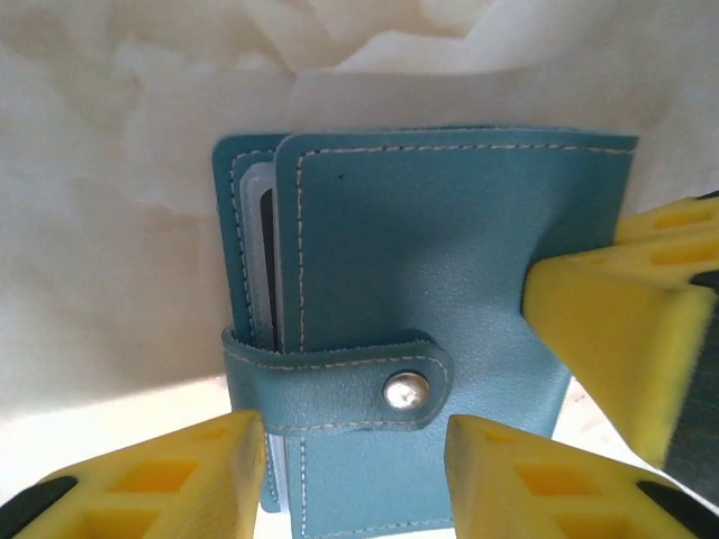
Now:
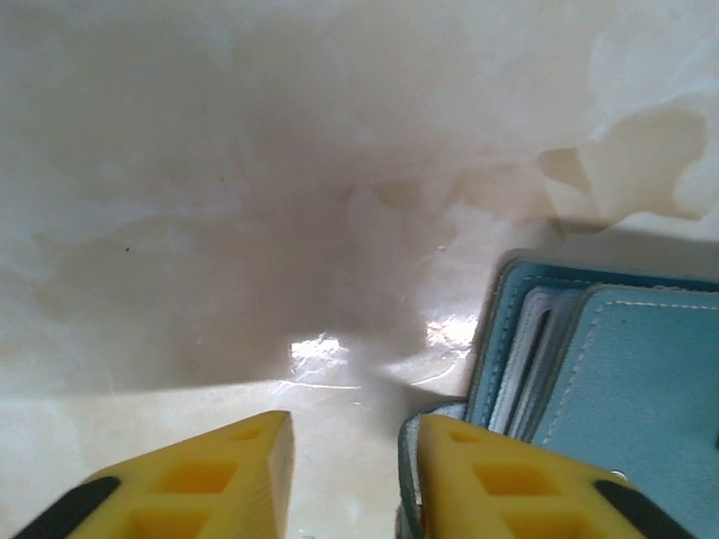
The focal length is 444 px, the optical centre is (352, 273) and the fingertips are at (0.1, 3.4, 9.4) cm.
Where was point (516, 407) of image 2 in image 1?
[274, 314]
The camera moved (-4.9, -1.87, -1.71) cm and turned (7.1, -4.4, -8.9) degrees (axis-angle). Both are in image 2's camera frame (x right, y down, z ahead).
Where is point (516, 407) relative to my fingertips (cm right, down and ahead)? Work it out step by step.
Same point in image 1: (274, 314)
Lens distortion: small
Without the rotation = (274, 314) rotated by (-7.1, 4.4, 8.9) degrees = (298, 359)
Parallax in x = 298 − 516 = -218 px
Pixels from centre = 298 − 352 = -54 px
Depth = (focal length × move right − pixels from centre × move ahead) / parallax = (444 × (-4.9) − (-54) × (-1.71)) / (-218) = (-2175.6 − 92.34) / (-218) = -2267.94 / (-218) = 10.4 cm
Right of the camera = (x − centre x) × depth / focal length = (516 − 352) × 10.4 / 444 = 3.8 cm
Down from the camera = (y − centre y) × depth / focal length = (407 − 273) × 10.4 / 444 = 3.1 cm
Offset = (right, down, depth) − fingertips = (3.8, 3.1, 10.4) − (0.1, 3.4, 9.4) = (3.7, -0.3, 1.0) cm
Is that point where the fingertips would close? maybe
